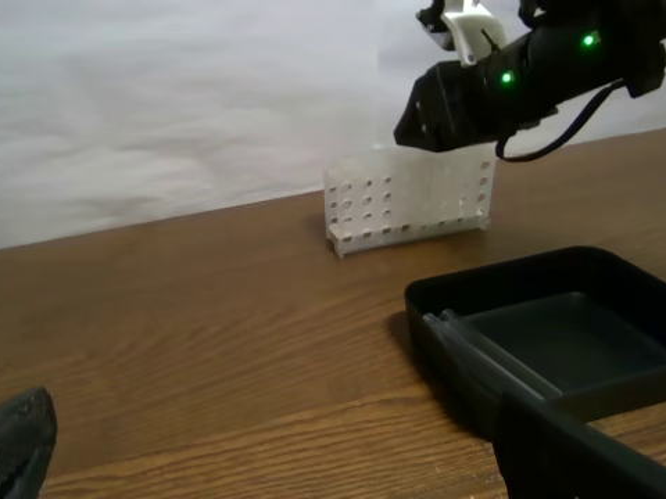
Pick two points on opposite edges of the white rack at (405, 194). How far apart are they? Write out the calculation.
True size ~ 18.6 cm
Opposite edges: (324, 210), (493, 177)
Apparent size = sqrt((493 - 324)**2 + (210 - 177)**2) = 172 px
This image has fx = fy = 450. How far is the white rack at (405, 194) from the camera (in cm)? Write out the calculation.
Distance from the camera = focal length * true size / apparent size = 450 * 18.6 / 172 = 48.7 cm
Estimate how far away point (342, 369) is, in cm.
34.7
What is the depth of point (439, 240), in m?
0.500
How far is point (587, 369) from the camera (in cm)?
31.8
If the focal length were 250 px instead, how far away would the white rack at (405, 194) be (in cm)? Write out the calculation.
Distance from the camera = focal length * true size / apparent size = 250 * 18.6 / 172 = 27.0 cm
